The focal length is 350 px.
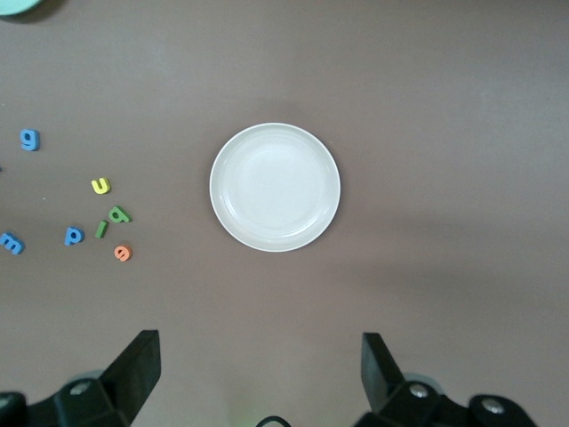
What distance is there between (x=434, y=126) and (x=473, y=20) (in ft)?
0.494

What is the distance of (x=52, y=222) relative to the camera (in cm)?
58.3

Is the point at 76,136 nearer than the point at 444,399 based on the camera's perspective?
No

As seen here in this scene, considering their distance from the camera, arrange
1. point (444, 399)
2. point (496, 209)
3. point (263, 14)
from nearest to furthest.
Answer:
point (444, 399) < point (263, 14) < point (496, 209)

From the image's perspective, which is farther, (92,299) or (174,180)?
(92,299)

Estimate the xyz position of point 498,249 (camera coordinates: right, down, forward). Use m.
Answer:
(0.340, 0.056, 0.549)

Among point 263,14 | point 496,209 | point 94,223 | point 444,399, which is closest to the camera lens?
point 444,399

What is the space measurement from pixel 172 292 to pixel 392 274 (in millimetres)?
379

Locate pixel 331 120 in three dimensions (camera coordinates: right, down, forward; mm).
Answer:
(67, -142, 519)

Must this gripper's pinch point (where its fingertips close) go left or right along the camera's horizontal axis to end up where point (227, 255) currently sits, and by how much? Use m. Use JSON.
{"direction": "left", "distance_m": 0.089}

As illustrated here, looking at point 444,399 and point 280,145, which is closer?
point 444,399

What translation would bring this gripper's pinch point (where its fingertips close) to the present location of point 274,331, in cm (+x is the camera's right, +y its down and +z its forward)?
(-1.1, 14.5, 44.1)

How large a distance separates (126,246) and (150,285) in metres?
0.078

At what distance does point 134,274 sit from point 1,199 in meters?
0.256

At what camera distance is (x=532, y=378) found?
596 millimetres

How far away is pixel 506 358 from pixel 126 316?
67.3 cm

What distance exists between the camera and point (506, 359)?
0.591 m

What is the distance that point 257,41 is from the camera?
49.9cm

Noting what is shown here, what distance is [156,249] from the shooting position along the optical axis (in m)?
0.584

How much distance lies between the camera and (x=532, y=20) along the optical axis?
47.3cm

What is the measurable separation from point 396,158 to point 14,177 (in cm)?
62.3

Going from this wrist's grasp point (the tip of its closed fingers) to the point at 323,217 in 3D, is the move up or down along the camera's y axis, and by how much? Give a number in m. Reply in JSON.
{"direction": "up", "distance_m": 0.056}

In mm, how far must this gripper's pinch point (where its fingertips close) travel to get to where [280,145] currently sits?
398

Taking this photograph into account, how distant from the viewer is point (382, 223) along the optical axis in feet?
1.806

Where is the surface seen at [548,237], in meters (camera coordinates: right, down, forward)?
(0.416, 0.037, 0.540)

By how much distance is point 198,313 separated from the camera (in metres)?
0.607

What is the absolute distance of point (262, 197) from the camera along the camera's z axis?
54.7 centimetres
